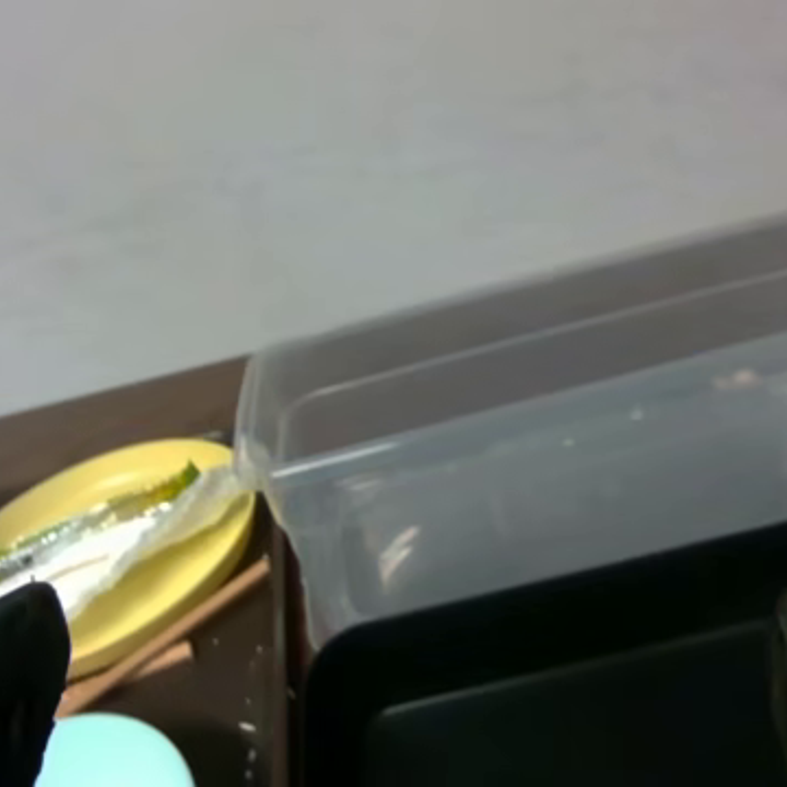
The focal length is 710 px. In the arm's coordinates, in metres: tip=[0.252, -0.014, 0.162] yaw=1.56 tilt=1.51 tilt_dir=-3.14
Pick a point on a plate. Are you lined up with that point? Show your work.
Plate: at (178, 578)
Going straight down, the gripper lands: below the image
Error right in the image ~ -0.164 m
Error up in the image ~ 0.212 m
Image right, in the arm's axes = (cos(yaw), sin(yaw)) = (cos(1.56), sin(1.56)) = (0.011, 1.000)
Image up, in the arm's axes = (-sin(yaw), cos(yaw)) = (-1.000, 0.011)
Move = error right * image right + error up * image up = -0.164 * (0.011, 1.000) + 0.212 * (-1.000, 0.011) = (-0.214, -0.162) m
New position = tip + move = (0.252, -0.014) + (-0.214, -0.162) = (0.038, -0.176) m
Distance to move = sqrt((-0.214)**2 + (-0.162)**2) = 0.268 m
Lined up (within 0.02 m)? 0.268 >= 0.02, so no
